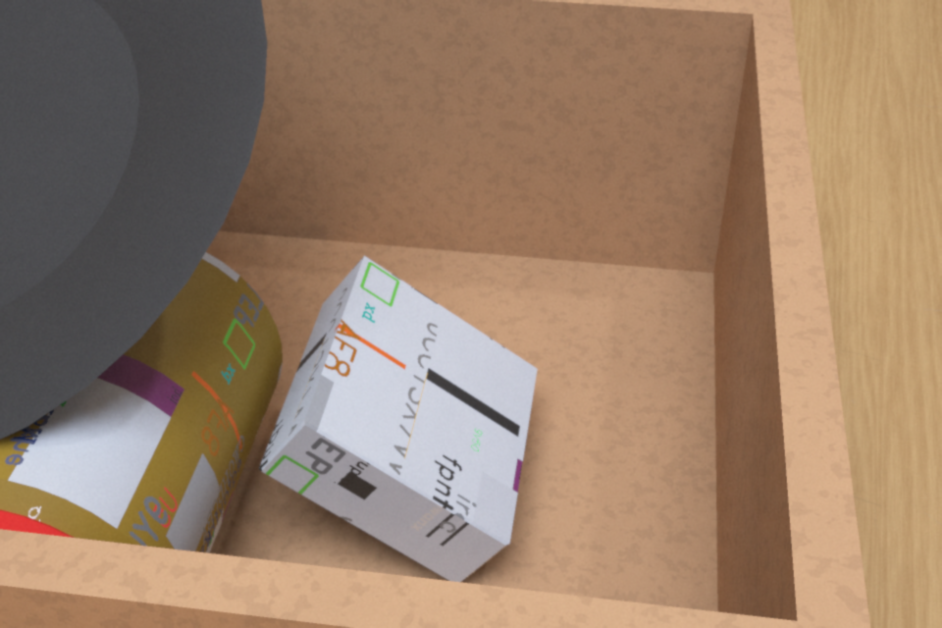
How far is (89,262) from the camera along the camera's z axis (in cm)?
34.1

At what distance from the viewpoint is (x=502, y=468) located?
39.7 centimetres

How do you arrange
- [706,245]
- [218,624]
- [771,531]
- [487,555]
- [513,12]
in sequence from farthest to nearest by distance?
1. [706,245]
2. [513,12]
3. [487,555]
4. [771,531]
5. [218,624]

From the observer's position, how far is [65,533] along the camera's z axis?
31.2cm

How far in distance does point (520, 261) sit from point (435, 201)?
0.045m

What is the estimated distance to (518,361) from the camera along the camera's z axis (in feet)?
1.435

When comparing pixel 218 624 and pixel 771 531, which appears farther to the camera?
pixel 771 531

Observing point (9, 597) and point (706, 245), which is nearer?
point (9, 597)

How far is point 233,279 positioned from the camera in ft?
1.306

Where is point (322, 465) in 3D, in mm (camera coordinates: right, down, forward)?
(-44, 45, 368)

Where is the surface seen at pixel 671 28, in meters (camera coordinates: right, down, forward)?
(0.074, -0.105, 0.459)

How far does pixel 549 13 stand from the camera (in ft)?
1.515

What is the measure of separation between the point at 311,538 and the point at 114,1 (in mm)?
180

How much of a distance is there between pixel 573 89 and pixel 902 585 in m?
0.215

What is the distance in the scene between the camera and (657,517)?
16.39 inches

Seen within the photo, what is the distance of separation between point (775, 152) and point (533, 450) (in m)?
0.137

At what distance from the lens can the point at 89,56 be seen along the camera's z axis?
0.373 metres
